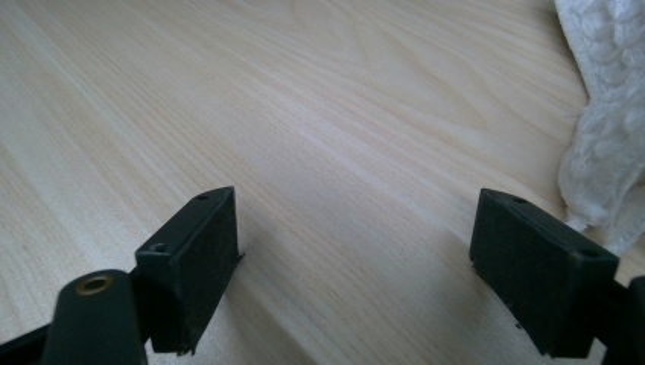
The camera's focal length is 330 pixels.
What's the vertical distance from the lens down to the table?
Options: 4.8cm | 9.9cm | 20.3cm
9.9cm
